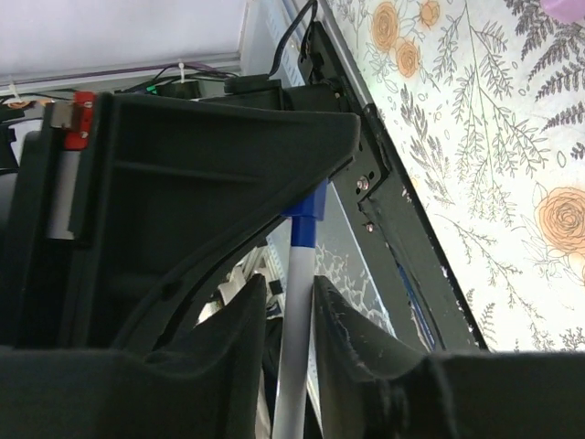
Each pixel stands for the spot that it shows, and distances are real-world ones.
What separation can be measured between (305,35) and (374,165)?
18.4cm

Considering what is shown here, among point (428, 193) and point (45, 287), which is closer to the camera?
point (45, 287)

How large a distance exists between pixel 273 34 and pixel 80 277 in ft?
1.709

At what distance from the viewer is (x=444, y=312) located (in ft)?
1.142

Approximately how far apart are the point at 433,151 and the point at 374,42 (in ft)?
0.386

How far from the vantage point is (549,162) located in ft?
0.750

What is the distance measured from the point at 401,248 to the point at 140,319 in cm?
30.7

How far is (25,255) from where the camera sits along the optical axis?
0.117 meters

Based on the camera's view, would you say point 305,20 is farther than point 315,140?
Yes

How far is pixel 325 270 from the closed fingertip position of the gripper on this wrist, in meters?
0.435

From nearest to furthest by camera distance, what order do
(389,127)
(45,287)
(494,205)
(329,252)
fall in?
(45,287)
(494,205)
(389,127)
(329,252)

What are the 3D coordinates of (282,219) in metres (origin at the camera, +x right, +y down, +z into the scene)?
(-0.003, 0.000, 0.142)

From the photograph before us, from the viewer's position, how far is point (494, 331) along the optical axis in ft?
0.985

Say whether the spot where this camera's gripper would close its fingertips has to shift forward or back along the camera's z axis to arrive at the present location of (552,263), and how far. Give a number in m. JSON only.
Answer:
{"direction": "forward", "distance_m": 0.093}

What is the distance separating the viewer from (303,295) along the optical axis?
0.130 m

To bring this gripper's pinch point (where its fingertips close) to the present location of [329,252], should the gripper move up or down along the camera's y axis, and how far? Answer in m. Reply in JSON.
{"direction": "down", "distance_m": 0.026}

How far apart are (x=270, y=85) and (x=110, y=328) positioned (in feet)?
0.976

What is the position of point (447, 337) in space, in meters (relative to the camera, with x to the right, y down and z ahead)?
(0.139, 0.105, 0.352)

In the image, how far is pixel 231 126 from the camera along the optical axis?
0.445 ft

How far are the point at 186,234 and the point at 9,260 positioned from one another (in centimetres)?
5.2

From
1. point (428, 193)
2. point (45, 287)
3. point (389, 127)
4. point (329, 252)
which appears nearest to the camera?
point (45, 287)

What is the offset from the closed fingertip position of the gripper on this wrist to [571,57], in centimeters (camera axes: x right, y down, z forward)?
(14.7, -10.5, 5.6)

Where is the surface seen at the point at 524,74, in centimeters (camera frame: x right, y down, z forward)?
(13.7, -8.5, 23.2)

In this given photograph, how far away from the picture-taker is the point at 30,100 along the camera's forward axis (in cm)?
61.5

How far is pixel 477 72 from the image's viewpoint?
0.261m

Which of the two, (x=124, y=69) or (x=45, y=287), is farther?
(x=124, y=69)

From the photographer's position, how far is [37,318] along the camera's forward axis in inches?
4.62
